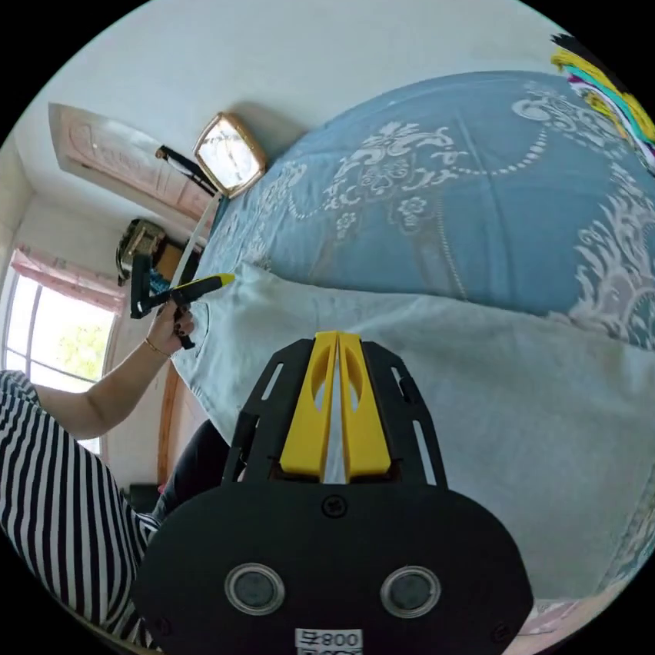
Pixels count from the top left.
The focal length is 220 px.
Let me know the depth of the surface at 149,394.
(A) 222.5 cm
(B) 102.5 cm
(A) 222.5 cm
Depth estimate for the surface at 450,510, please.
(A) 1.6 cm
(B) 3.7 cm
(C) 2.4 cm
(B) 3.7 cm
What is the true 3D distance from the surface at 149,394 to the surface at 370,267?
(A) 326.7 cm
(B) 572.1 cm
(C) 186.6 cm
(A) 326.7 cm
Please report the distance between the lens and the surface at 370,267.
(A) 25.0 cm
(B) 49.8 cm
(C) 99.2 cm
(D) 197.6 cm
(A) 25.0 cm
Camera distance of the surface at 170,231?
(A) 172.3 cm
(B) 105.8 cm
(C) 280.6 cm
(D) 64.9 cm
(A) 172.3 cm
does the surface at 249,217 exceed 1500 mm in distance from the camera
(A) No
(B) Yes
(A) No
